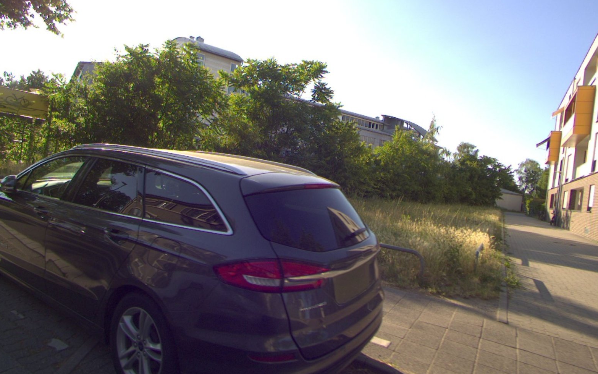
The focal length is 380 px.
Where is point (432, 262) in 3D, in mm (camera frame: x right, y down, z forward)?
(2028, 1106, 5896)

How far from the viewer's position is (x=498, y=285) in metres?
5.73

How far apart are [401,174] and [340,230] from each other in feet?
119

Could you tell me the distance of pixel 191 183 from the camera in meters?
2.35

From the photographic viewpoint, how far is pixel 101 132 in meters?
16.0

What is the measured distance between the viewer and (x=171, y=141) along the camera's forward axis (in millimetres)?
19645

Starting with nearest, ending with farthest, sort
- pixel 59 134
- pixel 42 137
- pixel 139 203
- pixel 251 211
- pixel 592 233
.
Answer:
1. pixel 251 211
2. pixel 139 203
3. pixel 42 137
4. pixel 59 134
5. pixel 592 233

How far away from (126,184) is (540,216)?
60.7 meters

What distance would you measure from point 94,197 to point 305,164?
1083 inches

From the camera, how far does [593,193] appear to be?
863 inches

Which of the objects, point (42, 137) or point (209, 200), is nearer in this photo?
point (209, 200)

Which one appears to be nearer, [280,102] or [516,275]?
[516,275]

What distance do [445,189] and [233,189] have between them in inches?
2003

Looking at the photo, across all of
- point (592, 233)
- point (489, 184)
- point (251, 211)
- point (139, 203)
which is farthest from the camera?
point (489, 184)

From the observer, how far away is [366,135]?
2711 inches

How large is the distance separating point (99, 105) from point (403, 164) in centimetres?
3047

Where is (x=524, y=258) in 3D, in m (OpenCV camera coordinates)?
(5.81, 1.77, 10.08)

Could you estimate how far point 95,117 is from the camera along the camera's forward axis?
1673 cm

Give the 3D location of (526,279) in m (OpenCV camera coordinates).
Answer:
(4.11, 1.60, 7.08)

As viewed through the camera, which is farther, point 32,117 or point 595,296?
point 32,117

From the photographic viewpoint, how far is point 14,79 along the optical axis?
5531 centimetres

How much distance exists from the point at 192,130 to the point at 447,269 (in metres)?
15.5

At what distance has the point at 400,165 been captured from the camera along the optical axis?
39.1 metres
